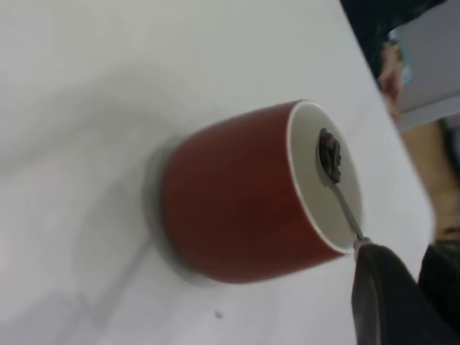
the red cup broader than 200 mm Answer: No.
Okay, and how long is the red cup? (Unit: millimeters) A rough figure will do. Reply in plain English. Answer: around 122 mm
